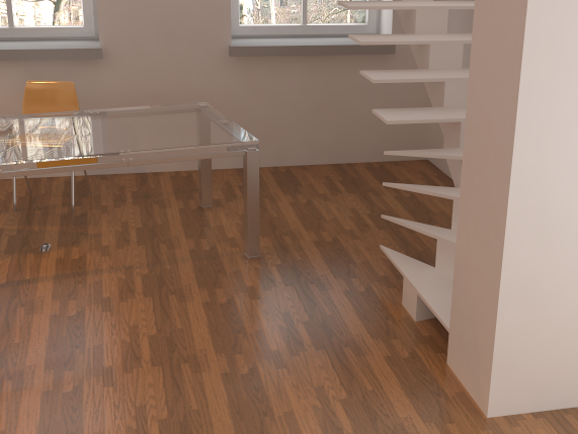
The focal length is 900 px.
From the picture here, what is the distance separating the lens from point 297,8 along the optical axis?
9173 mm

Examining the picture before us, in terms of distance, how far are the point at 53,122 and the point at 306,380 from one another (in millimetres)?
2543

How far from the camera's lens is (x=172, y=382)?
4.15 m

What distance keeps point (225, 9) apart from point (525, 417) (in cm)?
425

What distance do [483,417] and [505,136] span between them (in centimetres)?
125

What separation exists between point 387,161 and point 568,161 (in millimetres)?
4147

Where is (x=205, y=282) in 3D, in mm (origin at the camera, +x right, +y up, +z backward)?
(-478, -381, -5222)

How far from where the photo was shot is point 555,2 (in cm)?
328

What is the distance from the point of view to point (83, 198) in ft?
21.8

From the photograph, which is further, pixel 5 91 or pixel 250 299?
pixel 5 91

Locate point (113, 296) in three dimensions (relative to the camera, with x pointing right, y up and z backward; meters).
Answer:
(-0.97, -0.44, -5.04)

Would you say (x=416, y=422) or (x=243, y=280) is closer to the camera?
(x=416, y=422)

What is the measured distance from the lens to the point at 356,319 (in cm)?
478

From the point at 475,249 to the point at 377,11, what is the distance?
412 cm

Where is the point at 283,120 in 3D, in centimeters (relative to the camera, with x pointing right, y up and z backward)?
(-4, 78, -735)

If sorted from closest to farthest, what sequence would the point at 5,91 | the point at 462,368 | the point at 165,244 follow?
the point at 462,368 < the point at 165,244 < the point at 5,91

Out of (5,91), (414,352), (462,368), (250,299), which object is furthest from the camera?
(5,91)

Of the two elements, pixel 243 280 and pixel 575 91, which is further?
pixel 243 280

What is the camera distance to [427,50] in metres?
5.63

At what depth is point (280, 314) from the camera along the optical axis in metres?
4.83

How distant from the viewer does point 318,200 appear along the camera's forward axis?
6.64 metres

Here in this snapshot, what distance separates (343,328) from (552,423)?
1.25m

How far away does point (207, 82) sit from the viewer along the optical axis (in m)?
7.12
